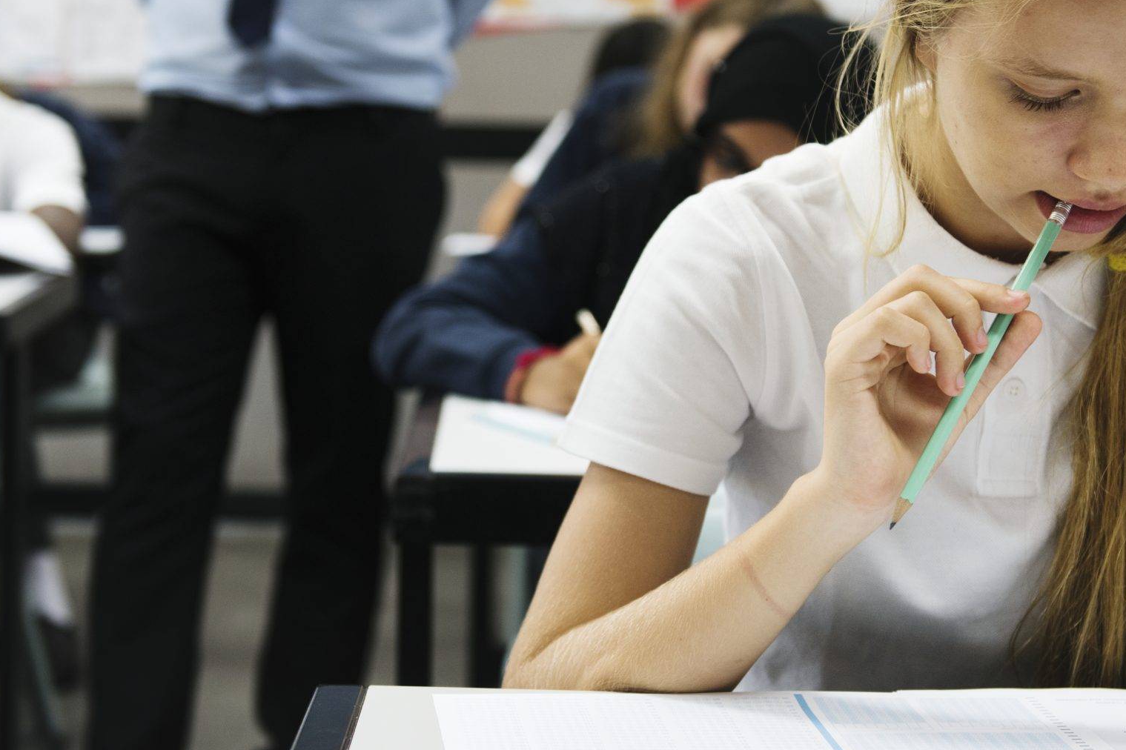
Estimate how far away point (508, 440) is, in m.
1.422
